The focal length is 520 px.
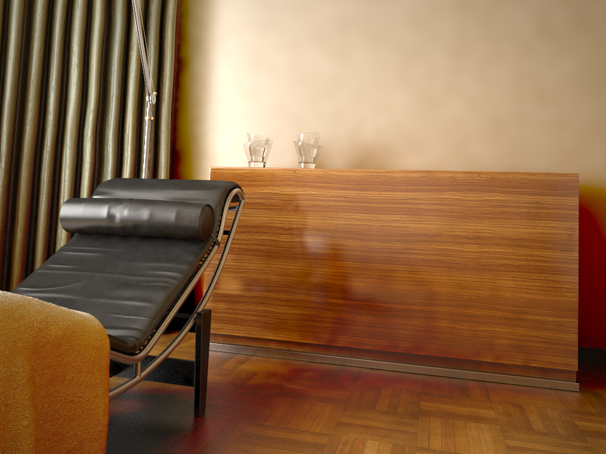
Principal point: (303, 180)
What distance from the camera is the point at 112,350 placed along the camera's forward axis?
1.28m

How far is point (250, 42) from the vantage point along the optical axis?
10.1 feet

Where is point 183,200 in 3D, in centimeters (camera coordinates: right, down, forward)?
(-45, 8, 196)

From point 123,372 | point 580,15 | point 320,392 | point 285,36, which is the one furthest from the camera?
point 285,36

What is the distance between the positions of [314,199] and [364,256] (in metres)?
0.35

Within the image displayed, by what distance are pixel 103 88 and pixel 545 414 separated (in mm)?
2548

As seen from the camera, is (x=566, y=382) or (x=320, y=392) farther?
(x=566, y=382)

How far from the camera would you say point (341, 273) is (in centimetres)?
240

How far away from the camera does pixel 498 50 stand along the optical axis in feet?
8.96

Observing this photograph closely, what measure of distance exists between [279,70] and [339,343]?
1.55 meters

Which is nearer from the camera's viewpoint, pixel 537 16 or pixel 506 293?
pixel 506 293

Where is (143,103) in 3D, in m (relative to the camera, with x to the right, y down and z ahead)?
(-0.88, -0.42, 2.88)

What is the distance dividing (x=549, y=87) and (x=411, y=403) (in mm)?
1714

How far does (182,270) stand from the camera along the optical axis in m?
1.70

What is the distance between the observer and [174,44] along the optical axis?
3.19m

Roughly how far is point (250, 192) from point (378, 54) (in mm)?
1066

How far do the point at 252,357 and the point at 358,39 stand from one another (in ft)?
5.80

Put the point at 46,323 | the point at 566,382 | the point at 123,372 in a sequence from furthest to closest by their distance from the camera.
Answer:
the point at 566,382, the point at 123,372, the point at 46,323

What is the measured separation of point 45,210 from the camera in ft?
8.68

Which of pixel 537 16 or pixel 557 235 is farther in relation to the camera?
pixel 537 16

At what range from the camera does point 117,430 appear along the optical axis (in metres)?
1.58

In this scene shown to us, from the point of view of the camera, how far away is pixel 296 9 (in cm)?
303

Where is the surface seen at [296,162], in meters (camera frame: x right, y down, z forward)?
(-0.04, -0.10, 2.95)
